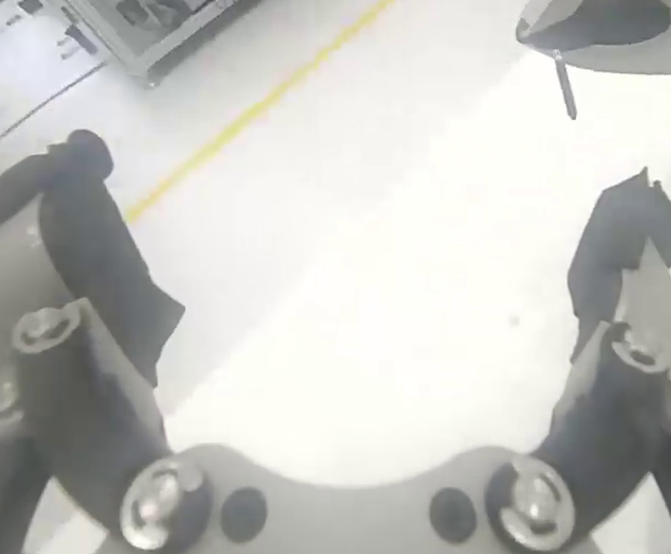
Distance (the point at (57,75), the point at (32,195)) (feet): 16
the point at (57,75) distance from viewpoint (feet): 13
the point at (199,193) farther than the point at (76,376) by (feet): 6
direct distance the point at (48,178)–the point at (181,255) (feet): 6
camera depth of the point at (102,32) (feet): 9
